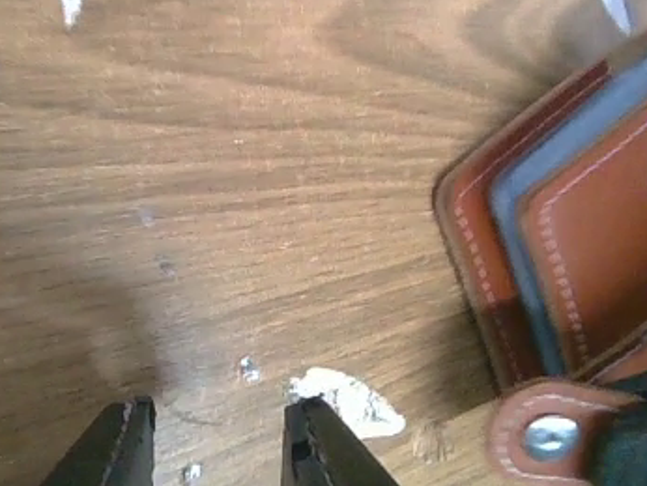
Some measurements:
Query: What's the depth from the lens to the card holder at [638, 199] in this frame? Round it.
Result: Around 0.15m.
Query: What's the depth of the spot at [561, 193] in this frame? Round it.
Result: Around 0.14m.
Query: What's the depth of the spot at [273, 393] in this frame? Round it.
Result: Around 0.12m.
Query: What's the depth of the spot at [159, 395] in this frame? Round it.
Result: Around 0.11m.
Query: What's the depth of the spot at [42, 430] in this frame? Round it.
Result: Around 0.10m.
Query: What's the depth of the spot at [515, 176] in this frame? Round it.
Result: Around 0.14m.
